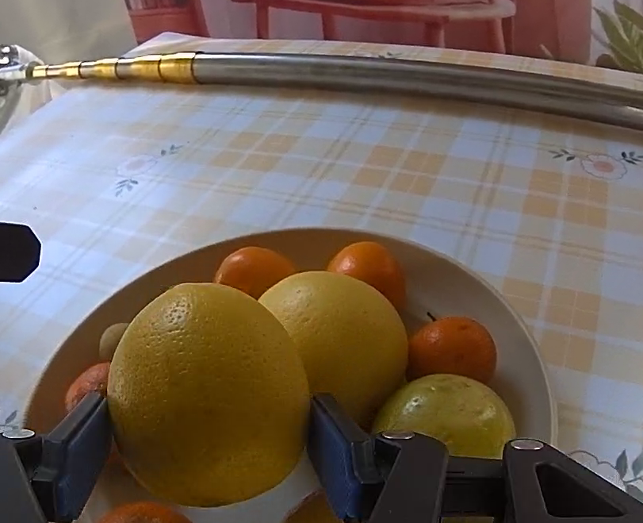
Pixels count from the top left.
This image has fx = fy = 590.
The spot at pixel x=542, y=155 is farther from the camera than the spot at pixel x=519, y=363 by 6.0 inches.
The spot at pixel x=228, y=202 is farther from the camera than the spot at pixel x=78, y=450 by 10.3 inches.
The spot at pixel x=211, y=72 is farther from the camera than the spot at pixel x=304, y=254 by 8.8 inches.
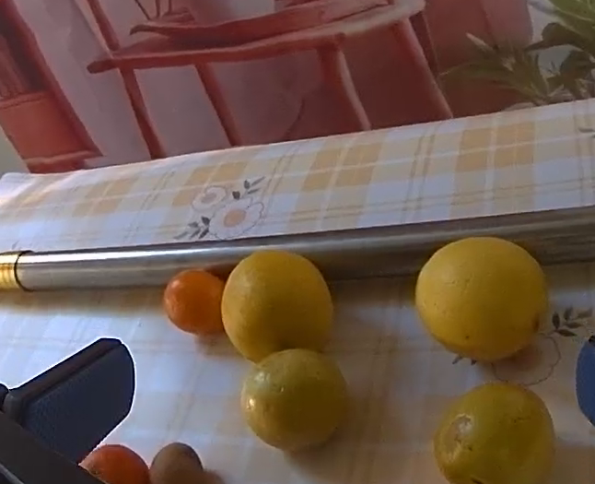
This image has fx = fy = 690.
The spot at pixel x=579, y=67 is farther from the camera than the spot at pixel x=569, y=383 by 15.8 inches.
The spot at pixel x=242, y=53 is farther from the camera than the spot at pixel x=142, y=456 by 18.4 inches.
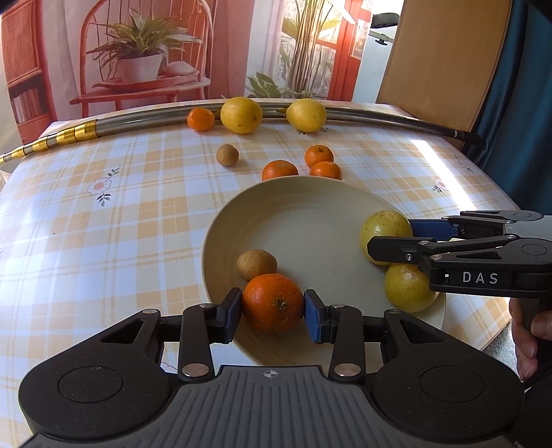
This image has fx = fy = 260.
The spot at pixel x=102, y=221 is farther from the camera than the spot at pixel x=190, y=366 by 6.0 inches.
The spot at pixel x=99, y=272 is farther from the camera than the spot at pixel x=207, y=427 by 5.4 inches.
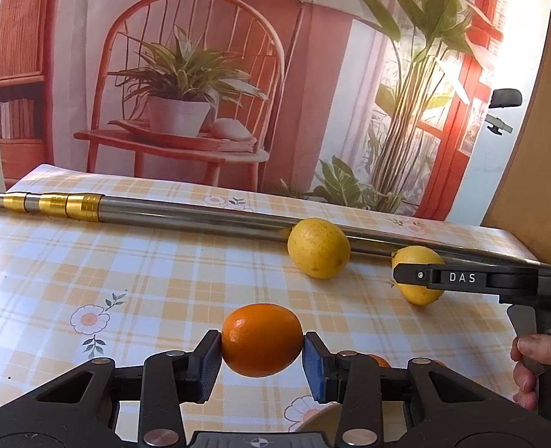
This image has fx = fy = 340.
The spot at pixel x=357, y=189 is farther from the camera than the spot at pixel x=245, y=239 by 17.3 inches.
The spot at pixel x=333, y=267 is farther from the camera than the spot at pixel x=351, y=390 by 8.8 inches.
